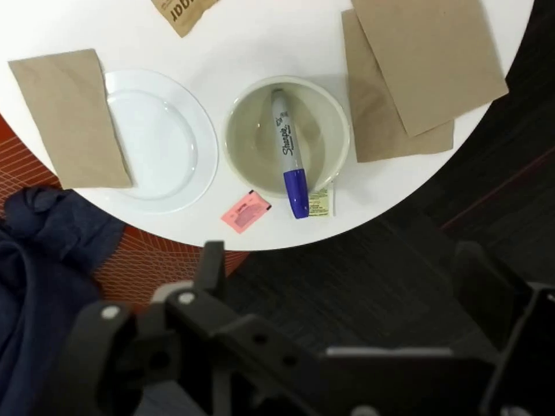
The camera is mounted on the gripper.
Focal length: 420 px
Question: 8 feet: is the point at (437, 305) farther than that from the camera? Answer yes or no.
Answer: No

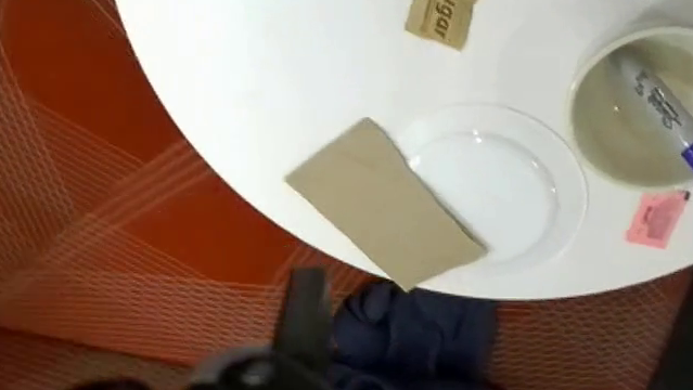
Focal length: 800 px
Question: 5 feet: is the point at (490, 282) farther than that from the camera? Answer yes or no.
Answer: No

